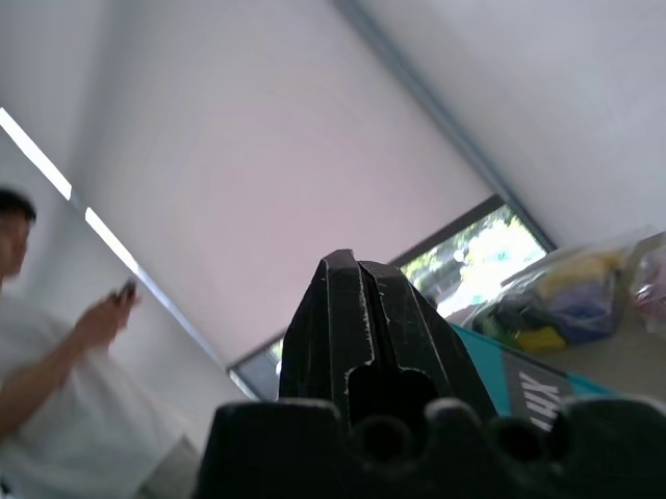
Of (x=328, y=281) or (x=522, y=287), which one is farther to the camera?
(x=522, y=287)

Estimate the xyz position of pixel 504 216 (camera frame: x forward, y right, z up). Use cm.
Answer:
(91.5, 38.8, 7.1)

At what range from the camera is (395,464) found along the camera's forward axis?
51 millimetres

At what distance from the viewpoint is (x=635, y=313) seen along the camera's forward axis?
45.4 centimetres

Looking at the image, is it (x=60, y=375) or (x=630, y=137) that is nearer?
(x=630, y=137)

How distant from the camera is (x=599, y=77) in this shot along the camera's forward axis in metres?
0.642

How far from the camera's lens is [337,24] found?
881mm

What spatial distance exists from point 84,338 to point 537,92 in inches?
42.07

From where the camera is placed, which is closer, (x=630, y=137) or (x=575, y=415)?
(x=575, y=415)

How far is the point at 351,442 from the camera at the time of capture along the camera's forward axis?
5.4 centimetres

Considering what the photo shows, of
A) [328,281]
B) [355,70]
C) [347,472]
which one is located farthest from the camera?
[355,70]

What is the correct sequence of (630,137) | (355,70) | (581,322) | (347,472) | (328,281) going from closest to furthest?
(347,472) → (328,281) → (581,322) → (630,137) → (355,70)

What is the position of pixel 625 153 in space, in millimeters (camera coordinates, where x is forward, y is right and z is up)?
(676, 490, 158)

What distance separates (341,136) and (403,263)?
356 millimetres

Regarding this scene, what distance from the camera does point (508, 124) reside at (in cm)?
79.2

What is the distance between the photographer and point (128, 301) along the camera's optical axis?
95.2cm

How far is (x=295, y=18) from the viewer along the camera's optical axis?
91.5cm

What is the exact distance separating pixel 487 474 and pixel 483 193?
91.5 centimetres

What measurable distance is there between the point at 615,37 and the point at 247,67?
0.763 metres

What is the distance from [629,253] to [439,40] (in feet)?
1.712

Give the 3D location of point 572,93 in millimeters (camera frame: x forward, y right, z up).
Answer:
(683, 406, 261)

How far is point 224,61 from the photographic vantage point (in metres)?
1.038
